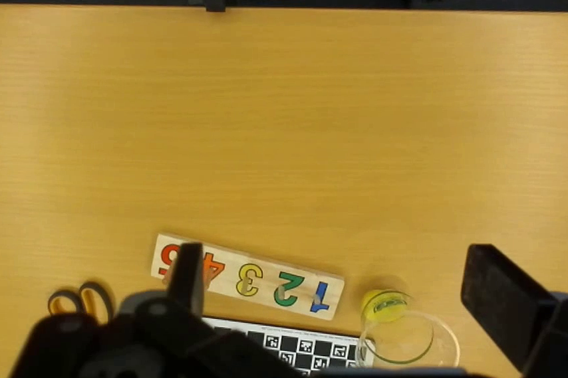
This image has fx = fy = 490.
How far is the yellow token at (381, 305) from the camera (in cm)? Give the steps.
Physical size ≈ 4.8 cm
Endpoints: (362, 305), (407, 305)
Size in the image = 407 − 362 = 45 px
Distance = focal length × physical size ÷ size in the image = 490 × 4.8 ÷ 45 = 52.3 cm
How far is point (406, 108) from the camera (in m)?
0.493
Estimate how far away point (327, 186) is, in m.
0.524
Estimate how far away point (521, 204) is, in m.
0.514
